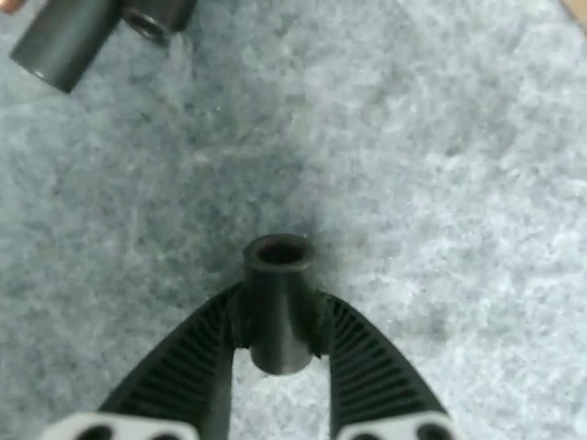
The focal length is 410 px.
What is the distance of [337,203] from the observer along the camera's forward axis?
5.41 inches

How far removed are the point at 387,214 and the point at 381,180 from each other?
0.01 meters

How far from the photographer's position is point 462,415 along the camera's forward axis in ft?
0.46

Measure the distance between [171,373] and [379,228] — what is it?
0.260 ft

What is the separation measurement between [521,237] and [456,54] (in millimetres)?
68

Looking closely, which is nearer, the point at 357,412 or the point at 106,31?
the point at 357,412

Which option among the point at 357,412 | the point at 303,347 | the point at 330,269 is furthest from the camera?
the point at 330,269

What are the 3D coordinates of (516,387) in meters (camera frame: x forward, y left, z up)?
(0.142, -0.072, -0.057)

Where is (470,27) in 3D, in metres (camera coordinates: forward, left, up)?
(0.149, -0.060, 0.069)

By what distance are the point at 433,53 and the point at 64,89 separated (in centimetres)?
12.2

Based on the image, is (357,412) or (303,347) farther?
(303,347)

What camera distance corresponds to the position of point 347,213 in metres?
0.14

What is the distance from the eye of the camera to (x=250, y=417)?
133 mm

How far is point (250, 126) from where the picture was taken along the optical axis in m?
0.14

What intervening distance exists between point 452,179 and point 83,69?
0.12 metres

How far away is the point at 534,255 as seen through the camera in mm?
145

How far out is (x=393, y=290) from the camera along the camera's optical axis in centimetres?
13.8

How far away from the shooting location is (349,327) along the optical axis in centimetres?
10.8

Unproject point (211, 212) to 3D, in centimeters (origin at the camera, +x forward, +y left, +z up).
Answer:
(13.1, 3.0, 0.3)

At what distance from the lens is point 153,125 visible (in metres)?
0.13

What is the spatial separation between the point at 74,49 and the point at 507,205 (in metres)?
0.15

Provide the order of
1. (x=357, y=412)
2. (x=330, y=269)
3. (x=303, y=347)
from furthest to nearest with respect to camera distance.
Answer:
(x=330, y=269), (x=303, y=347), (x=357, y=412)

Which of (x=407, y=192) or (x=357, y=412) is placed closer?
(x=357, y=412)
